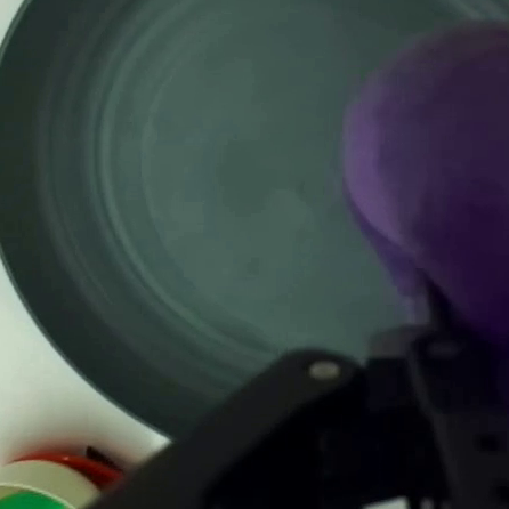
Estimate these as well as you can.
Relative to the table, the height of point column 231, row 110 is 0 cm.
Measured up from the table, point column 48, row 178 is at 2 cm.
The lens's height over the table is 32 cm.
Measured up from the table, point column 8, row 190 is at 3 cm.
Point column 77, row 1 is 2 cm above the table.
